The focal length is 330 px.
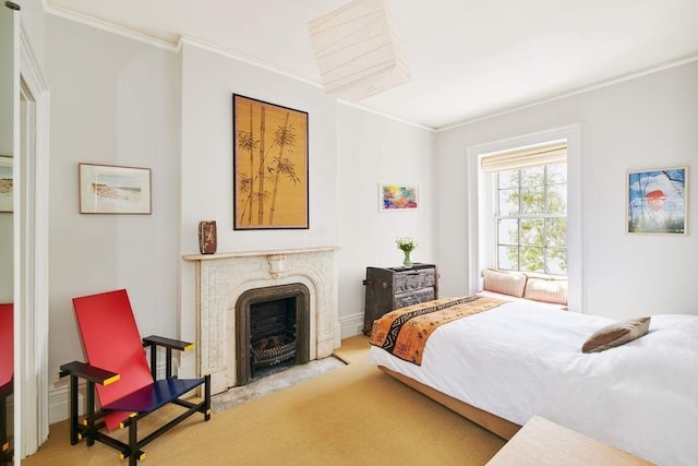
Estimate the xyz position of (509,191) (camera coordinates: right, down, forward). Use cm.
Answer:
(224, -58, 460)

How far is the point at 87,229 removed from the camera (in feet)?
7.79

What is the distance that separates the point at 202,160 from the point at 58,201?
98 cm

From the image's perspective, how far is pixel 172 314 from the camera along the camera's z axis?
107 inches

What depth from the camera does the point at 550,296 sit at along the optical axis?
399 cm

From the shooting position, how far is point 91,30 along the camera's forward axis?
2387 mm

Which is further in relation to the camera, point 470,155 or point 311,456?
point 470,155

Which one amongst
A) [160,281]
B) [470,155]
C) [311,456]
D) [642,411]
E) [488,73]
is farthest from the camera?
[470,155]

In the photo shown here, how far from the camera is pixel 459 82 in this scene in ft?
11.3

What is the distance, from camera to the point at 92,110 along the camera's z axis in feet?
7.82

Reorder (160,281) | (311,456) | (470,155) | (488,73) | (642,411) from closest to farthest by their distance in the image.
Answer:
1. (642,411)
2. (311,456)
3. (160,281)
4. (488,73)
5. (470,155)

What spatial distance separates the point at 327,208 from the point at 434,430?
2235mm

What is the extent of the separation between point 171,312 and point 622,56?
4.47m

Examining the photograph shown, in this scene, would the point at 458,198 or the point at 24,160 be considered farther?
the point at 458,198

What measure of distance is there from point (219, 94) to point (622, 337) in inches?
133

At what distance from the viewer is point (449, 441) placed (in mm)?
2074

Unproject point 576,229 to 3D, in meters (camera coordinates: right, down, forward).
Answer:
(2.50, -0.04, 3.64)

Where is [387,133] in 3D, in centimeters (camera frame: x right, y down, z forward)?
(52, -133, 442)

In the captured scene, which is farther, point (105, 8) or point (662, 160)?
point (662, 160)

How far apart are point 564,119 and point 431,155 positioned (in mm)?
1751

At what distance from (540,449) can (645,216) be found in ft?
9.90

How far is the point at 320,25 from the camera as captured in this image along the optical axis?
1.81 m

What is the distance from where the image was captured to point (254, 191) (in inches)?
118
